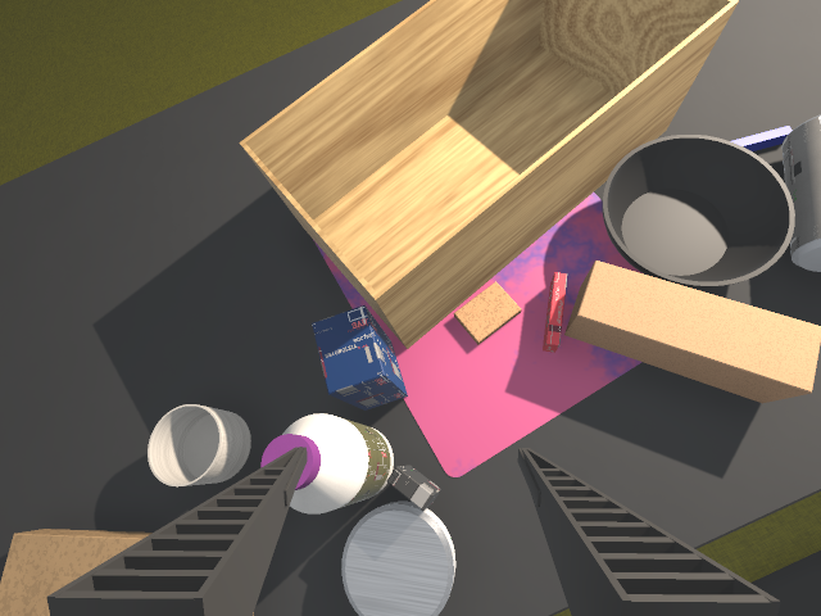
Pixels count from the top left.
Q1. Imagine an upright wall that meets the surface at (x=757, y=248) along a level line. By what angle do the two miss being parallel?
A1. approximately 30 degrees

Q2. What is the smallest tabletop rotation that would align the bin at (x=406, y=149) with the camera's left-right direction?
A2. approximately 39 degrees

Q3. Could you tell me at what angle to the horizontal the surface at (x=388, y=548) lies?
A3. approximately 0 degrees

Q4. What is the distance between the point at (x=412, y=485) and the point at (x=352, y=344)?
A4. approximately 10.8 centimeters

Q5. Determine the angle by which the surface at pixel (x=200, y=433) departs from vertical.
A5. approximately 90 degrees

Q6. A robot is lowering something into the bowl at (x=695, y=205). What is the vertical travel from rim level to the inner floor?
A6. approximately 4.2 centimeters

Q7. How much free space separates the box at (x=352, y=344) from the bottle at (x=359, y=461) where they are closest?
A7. approximately 1.3 centimeters

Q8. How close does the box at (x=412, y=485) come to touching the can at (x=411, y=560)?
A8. approximately 0.6 centimeters

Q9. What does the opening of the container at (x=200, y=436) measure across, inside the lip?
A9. approximately 6.2 centimeters

